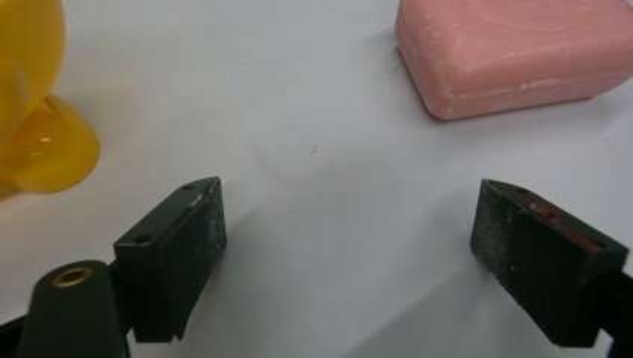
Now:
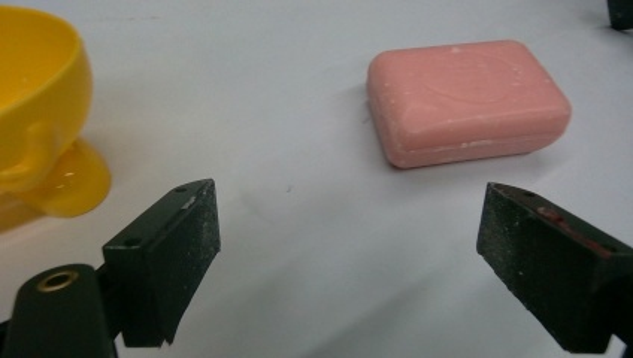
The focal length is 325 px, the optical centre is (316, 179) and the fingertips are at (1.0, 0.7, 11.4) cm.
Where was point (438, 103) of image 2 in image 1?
[494, 34]
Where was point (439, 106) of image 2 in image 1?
[495, 38]
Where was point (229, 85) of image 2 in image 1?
[232, 36]
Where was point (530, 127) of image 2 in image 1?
[606, 60]
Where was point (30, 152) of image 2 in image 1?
out of view
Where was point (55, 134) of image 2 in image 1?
[18, 79]
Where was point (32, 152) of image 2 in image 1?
out of view
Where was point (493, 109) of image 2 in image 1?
[561, 39]
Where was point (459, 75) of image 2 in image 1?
[514, 2]
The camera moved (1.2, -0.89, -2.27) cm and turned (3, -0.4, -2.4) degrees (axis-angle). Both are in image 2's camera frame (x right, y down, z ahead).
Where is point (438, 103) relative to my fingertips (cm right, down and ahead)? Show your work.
Match in image 1: (494, 34)
Lens distortion: small
Corrected for the turn = (494, 34) rotated by (-3, 0.4, 2.4) degrees = (499, 61)
Shift in x = 499 - 438 = 61 px
Pixels from centre = 499 - 316 = 183 px
Depth = (focal length * move right - pixels from centre * move ahead) / shift = (325 * 1.2 - 183 * (-2.27)) / 61 = (390 - (-415.41)) / 61 = 805.41 / 61 = 13.2 cm
Right of the camera = (x - centre x) * depth / focal length = (438 - 316) * 13.2 / 325 = 5.0 cm
Down from the camera = (y - centre y) * depth / focal length = (103 - 179) * 13.2 / 325 = -3.1 cm
Offset = (right, down, depth) - fingertips = (5.0, -3.1, 13.2) - (1.0, 0.7, 11.4) = (4.0, -3.8, 1.8) cm
Would the fingertips close on that exact spot? no
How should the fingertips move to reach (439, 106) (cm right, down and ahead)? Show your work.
Match in image 1: (495, 38)
Lens distortion: small
Corrected for the turn = (495, 38) rotated by (-3, 0.4, 2.4) degrees = (500, 65)
Shift in x = 500 - 439 = 61 px
Pixels from centre = 500 - 316 = 184 px
Depth = (focal length * move right - pixels from centre * move ahead) / shift = (325 * 1.2 - 184 * (-2.27)) / 61 = (390 - (-417.68)) / 61 = 807.68 / 61 = 13.2 cm
Right of the camera = (x - centre x) * depth / focal length = (439 - 316) * 13.2 / 325 = 5.0 cm
Down from the camera = (y - centre y) * depth / focal length = (106 - 179) * 13.2 / 325 = -3.0 cm
Offset = (right, down, depth) - fingertips = (5.0, -3.0, 13.2) - (1.0, 0.7, 11.4) = (4.0, -3.7, 1.8) cm
Would the fingertips close on that exact spot? no
